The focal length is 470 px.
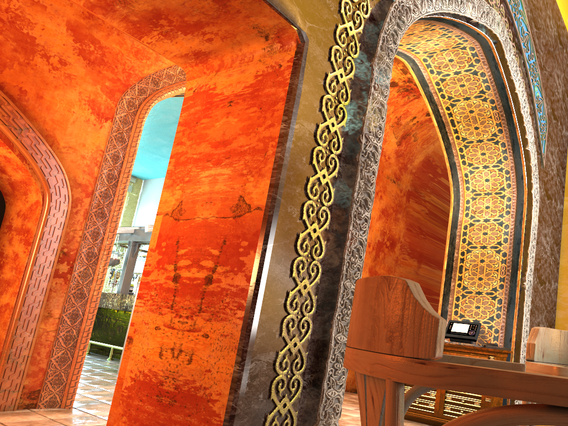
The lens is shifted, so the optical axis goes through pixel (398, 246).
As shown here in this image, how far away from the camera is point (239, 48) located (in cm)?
300

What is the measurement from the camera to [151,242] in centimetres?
313

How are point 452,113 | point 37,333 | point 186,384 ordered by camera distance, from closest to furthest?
point 186,384
point 37,333
point 452,113

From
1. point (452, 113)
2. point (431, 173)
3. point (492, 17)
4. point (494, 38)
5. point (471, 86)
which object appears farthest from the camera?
point (431, 173)

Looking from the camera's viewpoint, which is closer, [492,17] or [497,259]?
[492,17]

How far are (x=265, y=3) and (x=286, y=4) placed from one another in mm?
137

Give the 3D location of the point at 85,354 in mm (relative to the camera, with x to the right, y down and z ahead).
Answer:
(-3061, 1062, 4651)

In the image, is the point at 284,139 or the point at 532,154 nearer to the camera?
the point at 284,139

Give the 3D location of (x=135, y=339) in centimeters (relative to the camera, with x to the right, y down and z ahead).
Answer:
(-164, 58, 297)

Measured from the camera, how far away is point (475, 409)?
5768 mm

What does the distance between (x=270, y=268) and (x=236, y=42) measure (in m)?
1.48

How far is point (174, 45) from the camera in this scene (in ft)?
10.1

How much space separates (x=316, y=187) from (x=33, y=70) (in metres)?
3.45

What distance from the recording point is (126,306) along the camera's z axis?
29.7 feet

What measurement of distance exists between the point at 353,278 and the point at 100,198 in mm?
3351

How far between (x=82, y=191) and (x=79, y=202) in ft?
0.39

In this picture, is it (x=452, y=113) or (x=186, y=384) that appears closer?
(x=186, y=384)

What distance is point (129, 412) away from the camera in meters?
2.83

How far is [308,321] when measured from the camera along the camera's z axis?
9.27ft

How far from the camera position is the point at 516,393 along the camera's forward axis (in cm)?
86

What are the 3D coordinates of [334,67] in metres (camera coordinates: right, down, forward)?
(-0.43, -1.14, 3.01)

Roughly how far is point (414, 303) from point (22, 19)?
207 inches

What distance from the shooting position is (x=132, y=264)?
9774 mm
